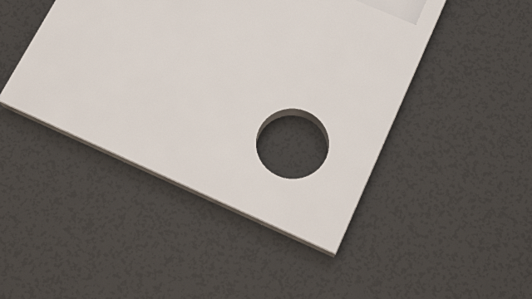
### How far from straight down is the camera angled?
16 deg

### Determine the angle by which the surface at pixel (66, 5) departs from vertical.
90 deg

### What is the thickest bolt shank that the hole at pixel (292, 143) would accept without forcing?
33mm

